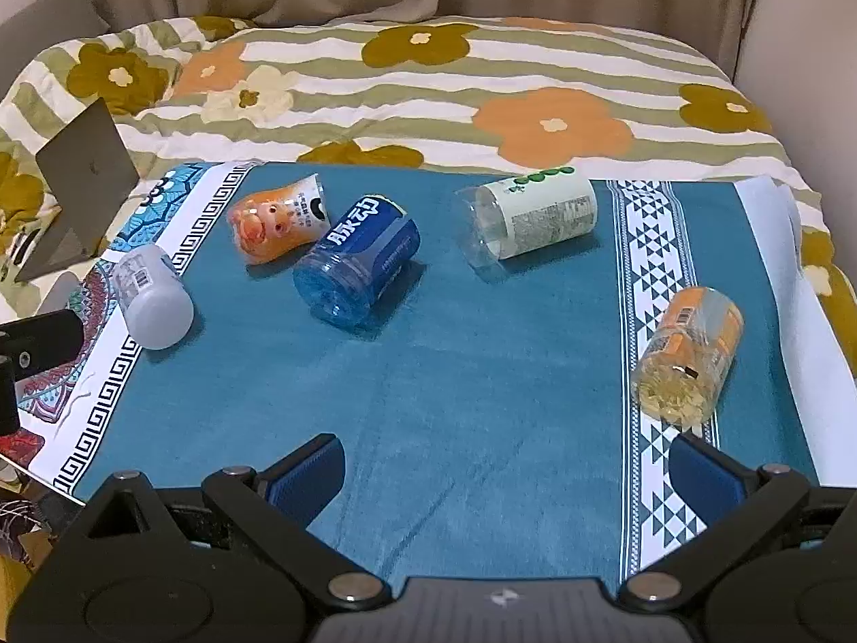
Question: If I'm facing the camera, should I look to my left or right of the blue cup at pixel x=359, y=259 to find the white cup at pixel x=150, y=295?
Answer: right

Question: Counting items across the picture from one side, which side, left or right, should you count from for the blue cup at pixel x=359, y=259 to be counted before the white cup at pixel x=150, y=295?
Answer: right

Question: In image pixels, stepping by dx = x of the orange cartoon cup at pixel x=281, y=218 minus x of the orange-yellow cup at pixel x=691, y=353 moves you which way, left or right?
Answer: left

